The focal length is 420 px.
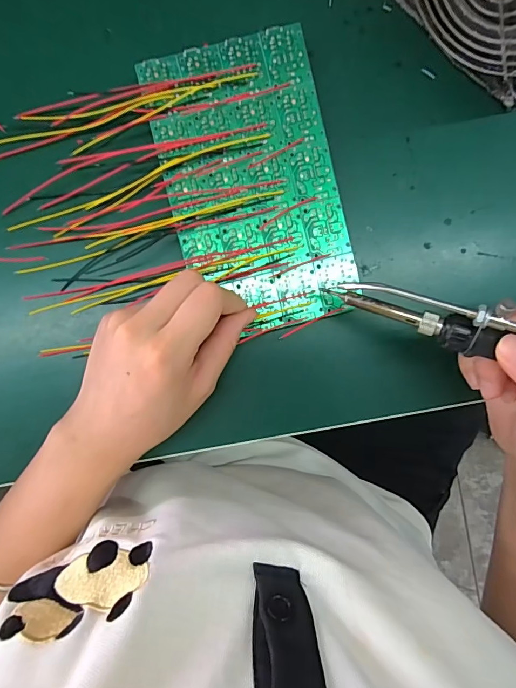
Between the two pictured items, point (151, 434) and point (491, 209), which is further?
point (491, 209)

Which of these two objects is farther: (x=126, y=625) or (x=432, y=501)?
(x=432, y=501)

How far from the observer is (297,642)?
165 millimetres

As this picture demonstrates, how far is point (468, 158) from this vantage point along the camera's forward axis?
0.27 m

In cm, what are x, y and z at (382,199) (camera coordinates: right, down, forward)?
(8.1, -9.3, 27.1)

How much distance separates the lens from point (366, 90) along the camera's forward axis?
0.27m

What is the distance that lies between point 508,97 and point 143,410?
0.955 ft

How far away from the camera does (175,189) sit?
0.836 ft

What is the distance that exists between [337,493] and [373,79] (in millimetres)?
285

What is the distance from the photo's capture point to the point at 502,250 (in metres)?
0.28

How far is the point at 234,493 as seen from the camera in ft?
0.88

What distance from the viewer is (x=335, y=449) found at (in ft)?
1.42

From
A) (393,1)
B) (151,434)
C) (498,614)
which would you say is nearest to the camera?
(151,434)

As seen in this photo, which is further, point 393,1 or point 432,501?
point 432,501

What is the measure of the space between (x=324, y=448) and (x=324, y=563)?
0.24 meters

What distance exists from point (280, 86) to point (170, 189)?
9.1 cm

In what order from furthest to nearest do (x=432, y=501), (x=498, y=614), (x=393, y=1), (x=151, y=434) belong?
(x=432, y=501), (x=498, y=614), (x=393, y=1), (x=151, y=434)

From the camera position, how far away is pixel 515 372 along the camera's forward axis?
203mm

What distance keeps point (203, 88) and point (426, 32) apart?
147 mm

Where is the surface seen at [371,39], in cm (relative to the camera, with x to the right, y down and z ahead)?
(7.3, -19.5, 26.9)

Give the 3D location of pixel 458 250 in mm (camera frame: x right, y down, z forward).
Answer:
(131, -61, 276)

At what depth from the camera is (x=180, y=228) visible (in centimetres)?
25.6

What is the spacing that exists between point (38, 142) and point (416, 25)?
250 mm
